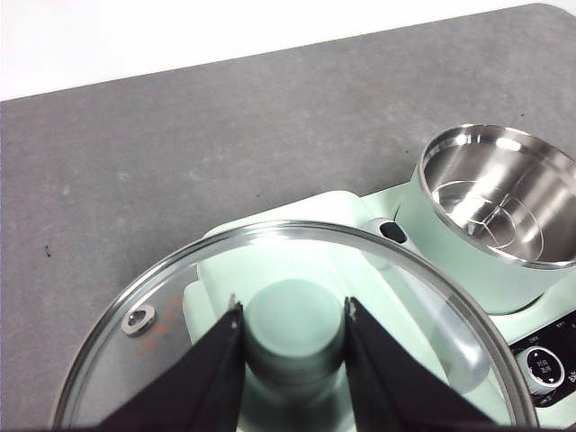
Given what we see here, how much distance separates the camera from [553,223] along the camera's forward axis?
380mm

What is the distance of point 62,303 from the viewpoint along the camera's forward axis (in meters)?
0.395

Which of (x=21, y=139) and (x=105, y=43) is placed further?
(x=105, y=43)

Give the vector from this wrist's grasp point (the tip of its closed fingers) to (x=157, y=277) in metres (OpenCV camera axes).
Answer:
(-0.058, -0.004, 0.047)

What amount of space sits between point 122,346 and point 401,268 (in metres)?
0.118

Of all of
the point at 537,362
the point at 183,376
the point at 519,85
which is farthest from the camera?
the point at 519,85

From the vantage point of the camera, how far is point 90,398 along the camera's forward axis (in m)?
0.143

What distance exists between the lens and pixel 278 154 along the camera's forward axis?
1.793 ft

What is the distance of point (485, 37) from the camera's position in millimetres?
785

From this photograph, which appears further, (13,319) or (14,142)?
(14,142)

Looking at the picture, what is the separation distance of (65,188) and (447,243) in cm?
42.2

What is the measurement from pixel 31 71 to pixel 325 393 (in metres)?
0.619

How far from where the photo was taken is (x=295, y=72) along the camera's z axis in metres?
0.664

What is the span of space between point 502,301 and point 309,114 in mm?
373

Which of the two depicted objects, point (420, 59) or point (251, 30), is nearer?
point (251, 30)

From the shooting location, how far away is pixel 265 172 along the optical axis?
1.721ft

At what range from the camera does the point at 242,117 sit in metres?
0.586

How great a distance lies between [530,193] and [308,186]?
0.242 metres

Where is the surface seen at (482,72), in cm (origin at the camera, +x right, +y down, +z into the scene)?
(32.4, -24.9, 71.0)

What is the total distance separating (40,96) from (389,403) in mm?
654

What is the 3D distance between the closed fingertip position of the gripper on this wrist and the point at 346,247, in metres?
0.117

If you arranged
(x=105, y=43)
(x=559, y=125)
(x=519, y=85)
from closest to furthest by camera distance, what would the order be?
(x=105, y=43)
(x=559, y=125)
(x=519, y=85)

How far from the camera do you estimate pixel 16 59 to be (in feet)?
1.741

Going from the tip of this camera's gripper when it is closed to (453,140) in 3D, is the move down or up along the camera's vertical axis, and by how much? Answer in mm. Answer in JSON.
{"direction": "up", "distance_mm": 99}

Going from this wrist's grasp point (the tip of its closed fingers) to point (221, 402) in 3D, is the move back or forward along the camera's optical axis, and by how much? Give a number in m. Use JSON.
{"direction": "back", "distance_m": 0.032}

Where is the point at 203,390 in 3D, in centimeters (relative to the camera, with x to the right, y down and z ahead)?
(-1.7, 3.3, 7.9)

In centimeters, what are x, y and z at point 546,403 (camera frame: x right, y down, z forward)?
(19.3, 14.4, 31.4)
